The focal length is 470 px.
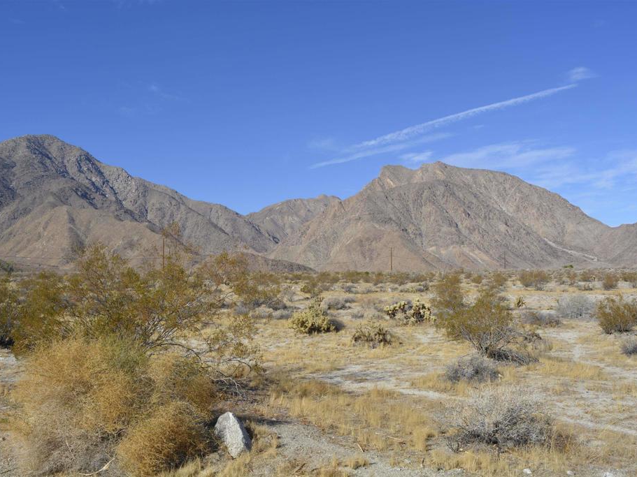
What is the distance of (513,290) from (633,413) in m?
32.8

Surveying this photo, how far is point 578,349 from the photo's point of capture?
15367mm

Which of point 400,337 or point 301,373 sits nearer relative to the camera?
point 301,373

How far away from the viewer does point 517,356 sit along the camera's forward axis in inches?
522

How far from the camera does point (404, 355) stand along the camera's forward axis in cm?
1518

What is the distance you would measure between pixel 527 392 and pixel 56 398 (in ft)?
25.7

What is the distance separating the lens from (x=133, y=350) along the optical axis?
24.8 ft

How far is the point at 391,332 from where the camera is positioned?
1909cm

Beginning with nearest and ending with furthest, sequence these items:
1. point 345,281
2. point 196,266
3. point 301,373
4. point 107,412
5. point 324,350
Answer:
point 107,412, point 196,266, point 301,373, point 324,350, point 345,281

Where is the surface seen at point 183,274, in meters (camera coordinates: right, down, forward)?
(-2.77, 0.74, 9.67)

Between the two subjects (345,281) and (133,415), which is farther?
(345,281)

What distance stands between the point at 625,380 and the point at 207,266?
1030 centimetres

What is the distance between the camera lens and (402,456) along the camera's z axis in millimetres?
6807

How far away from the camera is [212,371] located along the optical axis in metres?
10.2

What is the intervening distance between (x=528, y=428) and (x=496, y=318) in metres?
7.03

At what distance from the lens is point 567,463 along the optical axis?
21.2 feet

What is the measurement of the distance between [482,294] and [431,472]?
33.8 ft

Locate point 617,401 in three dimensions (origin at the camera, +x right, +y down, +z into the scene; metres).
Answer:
(6.22, 3.39, 9.49)

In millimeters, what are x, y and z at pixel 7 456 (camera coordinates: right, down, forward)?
(-4422, 3107, 6768)

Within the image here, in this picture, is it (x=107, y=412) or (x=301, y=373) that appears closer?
(x=107, y=412)

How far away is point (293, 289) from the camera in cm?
4196

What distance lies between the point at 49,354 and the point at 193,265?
354 cm

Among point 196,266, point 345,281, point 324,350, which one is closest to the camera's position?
point 196,266
